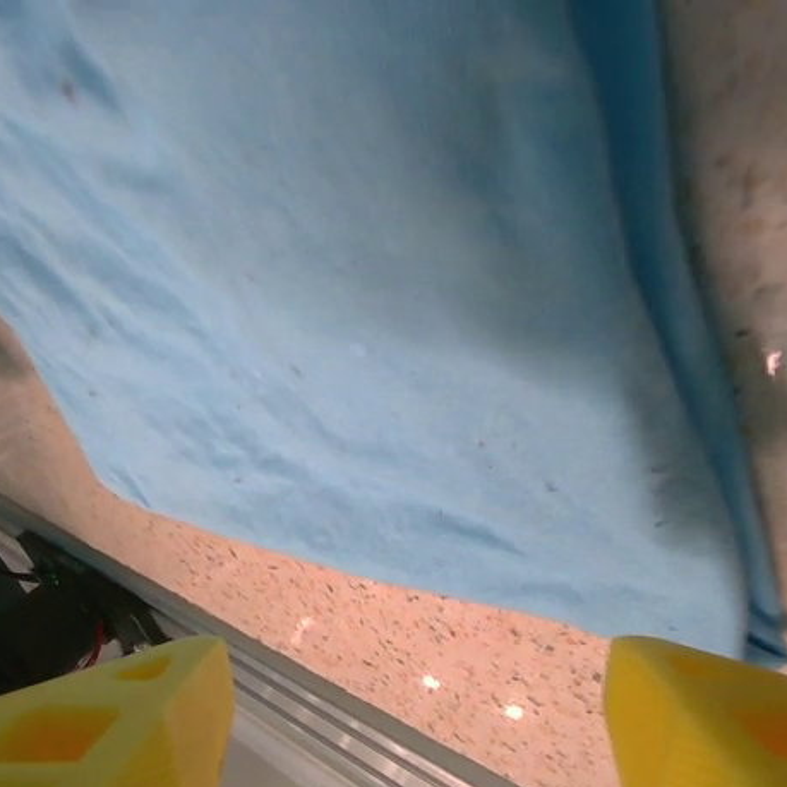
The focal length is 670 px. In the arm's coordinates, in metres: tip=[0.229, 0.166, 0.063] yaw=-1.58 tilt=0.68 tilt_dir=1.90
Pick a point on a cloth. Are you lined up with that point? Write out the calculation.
Cloth: at (333, 266)
Going straight down, the gripper lands at: (573, 476)
Gap right in the image ≈ -0.050 m
Gap up in the image ≈ 0.030 m
Image right, in the arm's axes = (cos(yaw), sin(yaw)) = (cos(-1.58), sin(-1.58)) = (-0.009, -1.000)
Image up, in the arm's axes = (-sin(yaw), cos(yaw)) = (1.000, -0.009)
Move = gap right × image right + gap up × image up = -0.050 × (-0.009, -1.000) + 0.030 × (1.000, -0.009) = (0.030, 0.050) m
Target = tip + move = (0.229, 0.166) + (0.030, 0.050) = (0.259, 0.216) m
Length of the move = √(0.030² + 0.050²) = 0.058 m
Lined up (within 0.02 m)? 0.058 ≥ 0.02, so no
